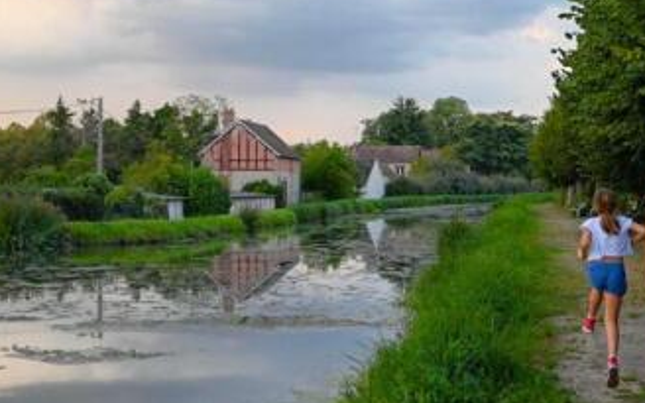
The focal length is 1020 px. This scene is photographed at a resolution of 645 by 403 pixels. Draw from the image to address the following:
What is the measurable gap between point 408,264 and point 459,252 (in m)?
9.60

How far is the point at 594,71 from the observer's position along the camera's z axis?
16935mm

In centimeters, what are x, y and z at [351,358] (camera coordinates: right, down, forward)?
(41, 223, 1451)

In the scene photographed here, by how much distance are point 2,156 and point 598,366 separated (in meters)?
61.8

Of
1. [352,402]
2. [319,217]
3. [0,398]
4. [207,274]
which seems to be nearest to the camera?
[352,402]

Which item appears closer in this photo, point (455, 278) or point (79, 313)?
point (455, 278)

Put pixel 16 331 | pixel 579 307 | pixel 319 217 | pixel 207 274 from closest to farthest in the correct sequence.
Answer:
pixel 579 307
pixel 16 331
pixel 207 274
pixel 319 217

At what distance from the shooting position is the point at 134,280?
90.3 ft

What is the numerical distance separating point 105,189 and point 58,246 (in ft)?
30.4

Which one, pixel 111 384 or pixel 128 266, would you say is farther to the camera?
pixel 128 266

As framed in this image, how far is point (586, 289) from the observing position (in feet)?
57.6

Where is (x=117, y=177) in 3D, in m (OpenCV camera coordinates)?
(-13.70, -1.59, 68.47)

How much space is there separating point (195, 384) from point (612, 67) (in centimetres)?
802

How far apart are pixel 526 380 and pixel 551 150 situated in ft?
119

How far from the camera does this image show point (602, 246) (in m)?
9.25

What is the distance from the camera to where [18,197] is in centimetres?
3913

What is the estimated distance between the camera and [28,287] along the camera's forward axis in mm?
25611

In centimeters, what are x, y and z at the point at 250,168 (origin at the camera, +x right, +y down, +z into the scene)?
(-531, -249, 7574)

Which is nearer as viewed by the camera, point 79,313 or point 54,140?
point 79,313

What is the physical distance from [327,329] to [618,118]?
6.21 m

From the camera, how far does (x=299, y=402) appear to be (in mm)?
12178

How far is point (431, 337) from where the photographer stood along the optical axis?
33.4 ft

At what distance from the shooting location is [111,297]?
23356 mm
